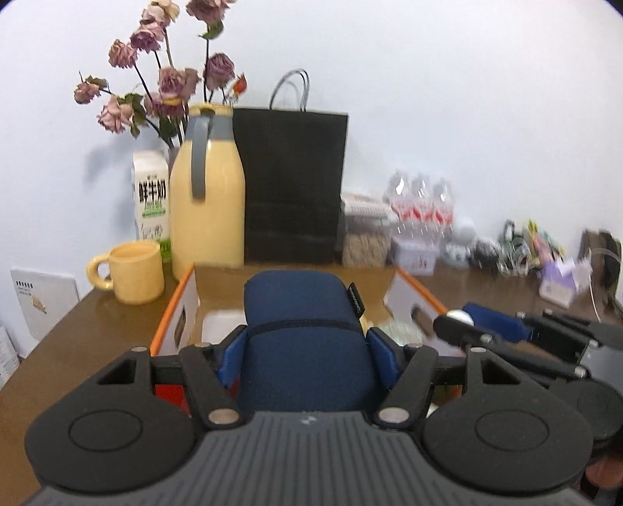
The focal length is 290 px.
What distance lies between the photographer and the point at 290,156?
561 mm

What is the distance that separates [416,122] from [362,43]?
247 mm

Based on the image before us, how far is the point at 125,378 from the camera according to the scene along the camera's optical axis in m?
0.08

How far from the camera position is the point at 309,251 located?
623 millimetres

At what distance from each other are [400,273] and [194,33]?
73.0 centimetres

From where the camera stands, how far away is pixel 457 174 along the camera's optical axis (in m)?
0.70

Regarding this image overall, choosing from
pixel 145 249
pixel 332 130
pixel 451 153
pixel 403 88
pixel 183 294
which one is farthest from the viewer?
pixel 451 153

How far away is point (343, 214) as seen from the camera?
59.9 centimetres

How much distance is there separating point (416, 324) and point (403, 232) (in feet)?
1.16

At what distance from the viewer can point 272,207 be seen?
594mm

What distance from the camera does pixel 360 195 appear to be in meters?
0.67

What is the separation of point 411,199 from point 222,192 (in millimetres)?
461

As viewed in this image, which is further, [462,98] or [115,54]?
[462,98]

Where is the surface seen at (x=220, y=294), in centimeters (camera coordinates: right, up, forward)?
(-13.4, -5.1, 42.5)

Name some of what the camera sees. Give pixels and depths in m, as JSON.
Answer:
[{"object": "brown wooden table", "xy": [78, 350], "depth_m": 0.279}, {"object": "tall yellow thermos jug", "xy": [208, 195], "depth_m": 0.432}, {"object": "open cardboard box", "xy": [177, 300], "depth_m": 0.309}, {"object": "navy blue fabric pouch", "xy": [300, 331], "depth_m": 0.131}, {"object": "milk carton", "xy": [152, 195], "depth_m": 0.507}, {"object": "black paper bag", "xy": [292, 183], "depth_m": 0.579}]

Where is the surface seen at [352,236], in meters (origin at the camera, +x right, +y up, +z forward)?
(0.091, 0.050, 0.612)

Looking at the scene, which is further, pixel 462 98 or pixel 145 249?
pixel 462 98

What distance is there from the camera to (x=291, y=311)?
0.14 m
